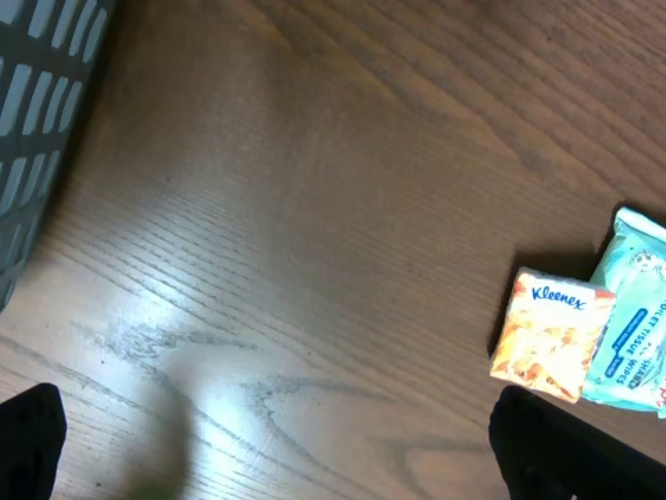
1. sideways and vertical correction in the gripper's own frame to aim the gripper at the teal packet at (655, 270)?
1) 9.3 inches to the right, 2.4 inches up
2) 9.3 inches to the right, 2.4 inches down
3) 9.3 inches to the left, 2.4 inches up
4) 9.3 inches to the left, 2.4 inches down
2
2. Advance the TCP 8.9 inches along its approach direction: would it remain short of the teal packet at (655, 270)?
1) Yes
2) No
2
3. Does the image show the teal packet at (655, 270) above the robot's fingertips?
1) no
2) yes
2
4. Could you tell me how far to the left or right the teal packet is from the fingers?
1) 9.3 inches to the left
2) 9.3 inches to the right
2
